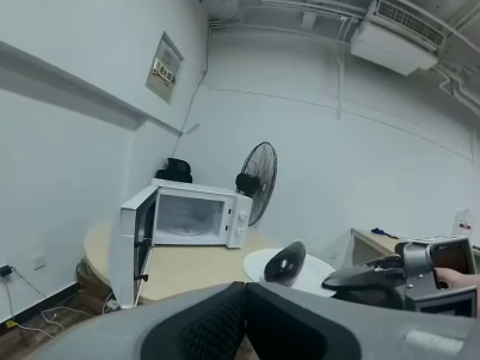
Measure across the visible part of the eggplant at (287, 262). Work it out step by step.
Physical size ≈ 4.2 cm
Edges: (272, 258), (301, 267)
Size in the image = √((301 − 272)² + (267 − 258)²) = 30 px
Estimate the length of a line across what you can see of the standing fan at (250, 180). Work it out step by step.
Physical size ≈ 36.8 cm
Edges: (237, 175), (273, 190)
Size in the image = √((273 − 237)² + (190 − 175)²) = 39 px
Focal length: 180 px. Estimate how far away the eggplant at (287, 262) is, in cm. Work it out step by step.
Distance = focal length × physical size ÷ size in the image = 180 × 4.2 ÷ 30 = 25.2 cm
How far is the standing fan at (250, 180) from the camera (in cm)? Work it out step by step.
Distance = focal length × physical size ÷ size in the image = 180 × 36.8 ÷ 39 = 169.8 cm
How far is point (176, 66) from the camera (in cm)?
155.6
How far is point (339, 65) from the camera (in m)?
1.838
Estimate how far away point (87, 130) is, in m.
0.964
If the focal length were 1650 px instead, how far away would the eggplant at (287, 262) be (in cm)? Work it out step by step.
Distance = focal length × physical size ÷ size in the image = 1650 × 4.2 ÷ 30 = 231.0 cm
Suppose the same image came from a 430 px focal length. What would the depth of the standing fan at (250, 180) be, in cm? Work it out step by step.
Distance = focal length × physical size ÷ size in the image = 430 × 36.8 ÷ 39 = 405.7 cm
